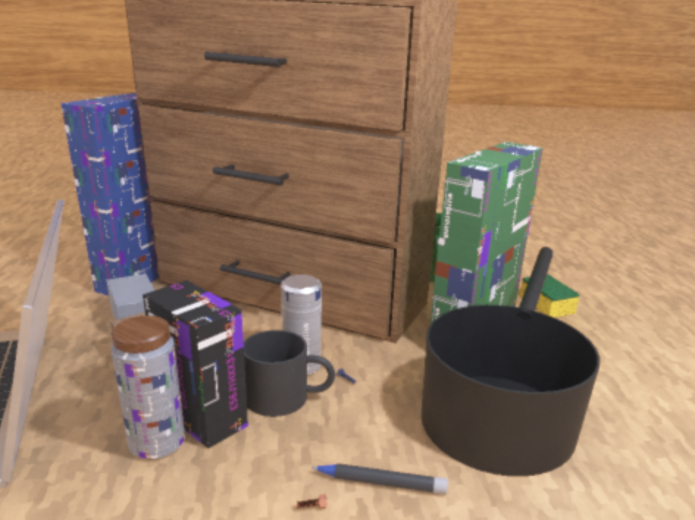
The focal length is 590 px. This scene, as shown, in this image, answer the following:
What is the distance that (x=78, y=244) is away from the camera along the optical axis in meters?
1.22

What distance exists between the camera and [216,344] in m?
0.63

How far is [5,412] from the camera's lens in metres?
0.71

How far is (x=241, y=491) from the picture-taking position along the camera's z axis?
612 mm

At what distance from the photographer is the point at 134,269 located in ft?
3.36

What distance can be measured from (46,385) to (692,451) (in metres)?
0.81

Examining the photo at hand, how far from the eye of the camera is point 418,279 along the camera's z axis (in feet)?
3.08

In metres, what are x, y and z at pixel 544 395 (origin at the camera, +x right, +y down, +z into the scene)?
(0.203, 0.140, 0.591)

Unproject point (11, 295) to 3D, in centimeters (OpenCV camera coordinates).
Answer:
(-55.9, 6.1, 100.8)

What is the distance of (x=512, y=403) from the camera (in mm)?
598

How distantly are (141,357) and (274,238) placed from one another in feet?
1.16

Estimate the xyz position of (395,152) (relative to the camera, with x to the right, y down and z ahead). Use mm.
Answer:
(64, -140, 778)

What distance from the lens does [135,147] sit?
980 millimetres

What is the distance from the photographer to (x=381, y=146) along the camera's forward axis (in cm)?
78.5

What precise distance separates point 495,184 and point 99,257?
649 millimetres

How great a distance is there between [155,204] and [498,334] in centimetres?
59.3

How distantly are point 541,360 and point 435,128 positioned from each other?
36.2cm
